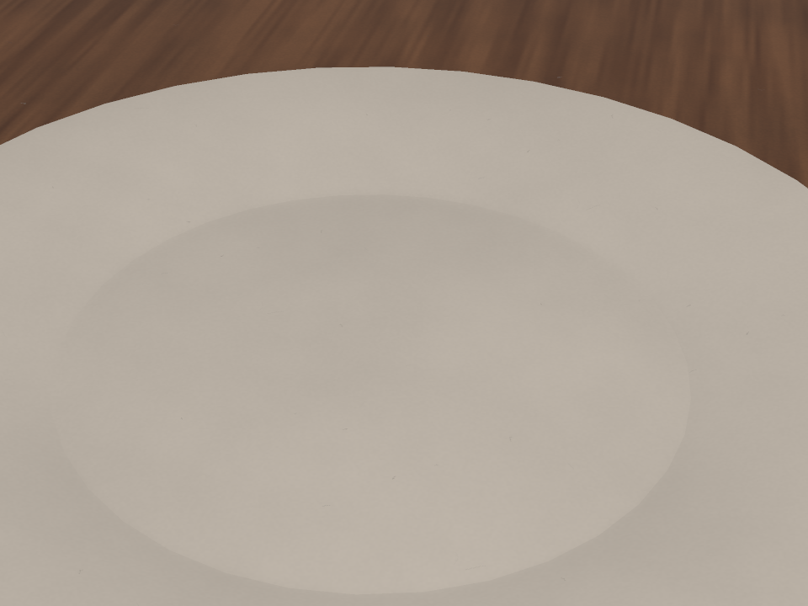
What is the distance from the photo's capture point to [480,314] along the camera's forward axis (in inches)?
11.22

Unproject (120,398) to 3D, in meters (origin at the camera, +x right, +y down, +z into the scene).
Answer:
(-0.057, 0.019, 0.259)

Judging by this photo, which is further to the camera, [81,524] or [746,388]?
[746,388]

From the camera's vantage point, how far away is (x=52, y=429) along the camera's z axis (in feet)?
0.82

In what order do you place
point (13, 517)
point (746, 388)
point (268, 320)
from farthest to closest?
point (268, 320) > point (746, 388) > point (13, 517)

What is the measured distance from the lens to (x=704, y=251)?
0.30 m

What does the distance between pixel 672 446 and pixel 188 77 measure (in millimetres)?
206

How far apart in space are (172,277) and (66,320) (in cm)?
2.7

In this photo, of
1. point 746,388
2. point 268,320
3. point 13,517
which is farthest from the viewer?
point 268,320

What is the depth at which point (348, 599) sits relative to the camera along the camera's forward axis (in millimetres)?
216

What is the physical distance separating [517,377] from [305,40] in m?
0.18

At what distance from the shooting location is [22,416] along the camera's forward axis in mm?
251

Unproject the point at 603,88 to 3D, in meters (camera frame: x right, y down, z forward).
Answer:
(0.060, -0.065, 0.388)

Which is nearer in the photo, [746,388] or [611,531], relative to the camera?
[611,531]

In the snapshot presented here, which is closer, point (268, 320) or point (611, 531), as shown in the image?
point (611, 531)

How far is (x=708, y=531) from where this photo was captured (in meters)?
0.22

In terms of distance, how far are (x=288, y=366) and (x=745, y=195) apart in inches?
4.74

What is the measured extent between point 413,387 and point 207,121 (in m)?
0.11

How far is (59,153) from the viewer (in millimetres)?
320

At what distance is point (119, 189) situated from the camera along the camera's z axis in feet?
1.03

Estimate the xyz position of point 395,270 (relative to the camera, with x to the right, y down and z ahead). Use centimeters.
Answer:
(-0.2, -0.8, 29.8)

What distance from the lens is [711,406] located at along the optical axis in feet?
0.85

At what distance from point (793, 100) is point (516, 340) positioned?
15.6 centimetres
